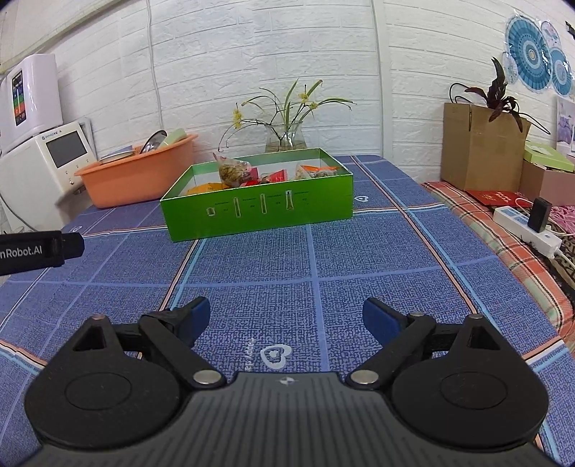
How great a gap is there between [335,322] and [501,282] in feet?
0.663

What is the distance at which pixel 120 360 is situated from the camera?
5.4 cm

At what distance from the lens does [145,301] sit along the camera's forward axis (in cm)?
26.6

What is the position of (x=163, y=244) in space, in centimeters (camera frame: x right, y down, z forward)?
(-19.1, 1.6, 37.9)

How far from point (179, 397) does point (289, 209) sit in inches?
13.22

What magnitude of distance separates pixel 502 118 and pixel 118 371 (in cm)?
87.7

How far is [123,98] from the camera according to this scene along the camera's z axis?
2.168ft

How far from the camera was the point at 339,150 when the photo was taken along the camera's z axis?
2.479 ft

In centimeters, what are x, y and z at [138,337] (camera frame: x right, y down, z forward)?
(-5.0, 3.5, 7.5)

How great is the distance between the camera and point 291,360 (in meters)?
0.194

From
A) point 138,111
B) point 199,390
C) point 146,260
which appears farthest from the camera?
point 138,111

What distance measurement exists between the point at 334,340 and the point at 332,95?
676 mm

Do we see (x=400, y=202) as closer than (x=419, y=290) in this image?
No

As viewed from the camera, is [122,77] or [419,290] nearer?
[419,290]

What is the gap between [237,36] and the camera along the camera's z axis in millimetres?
592

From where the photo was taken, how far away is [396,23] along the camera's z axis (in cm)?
55.2

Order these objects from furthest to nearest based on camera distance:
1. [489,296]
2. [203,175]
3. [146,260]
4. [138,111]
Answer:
1. [138,111]
2. [203,175]
3. [146,260]
4. [489,296]

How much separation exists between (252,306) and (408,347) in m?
0.202

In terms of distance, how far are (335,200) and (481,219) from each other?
0.400 meters

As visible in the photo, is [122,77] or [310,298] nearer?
[310,298]

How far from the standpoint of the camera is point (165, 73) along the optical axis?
0.634 metres

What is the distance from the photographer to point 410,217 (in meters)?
0.382

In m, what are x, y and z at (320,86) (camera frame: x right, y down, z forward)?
(0.088, -0.410, 0.667)
